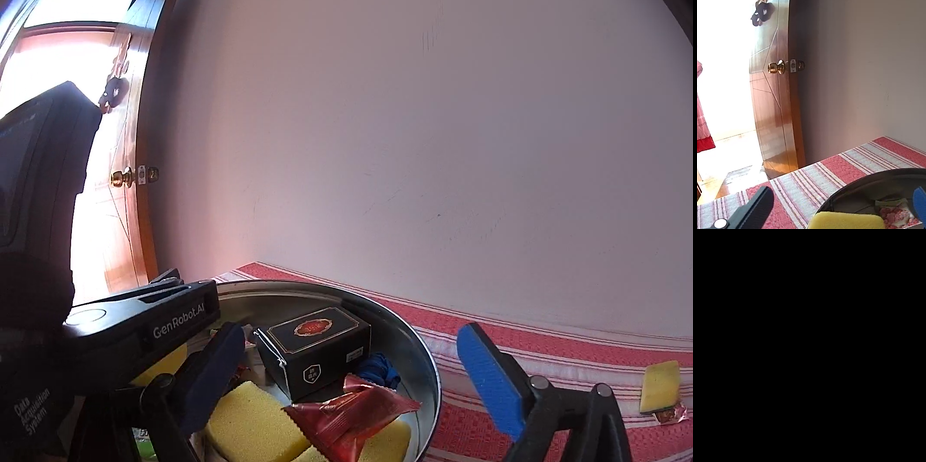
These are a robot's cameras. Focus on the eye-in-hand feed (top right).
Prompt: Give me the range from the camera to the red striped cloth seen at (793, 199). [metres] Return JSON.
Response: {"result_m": 0.249}

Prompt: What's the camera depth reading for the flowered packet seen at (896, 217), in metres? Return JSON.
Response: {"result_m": 0.154}

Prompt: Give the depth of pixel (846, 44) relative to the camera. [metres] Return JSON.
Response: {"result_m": 0.536}

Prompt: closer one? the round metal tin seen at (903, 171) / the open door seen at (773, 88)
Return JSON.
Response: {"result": "round metal tin"}

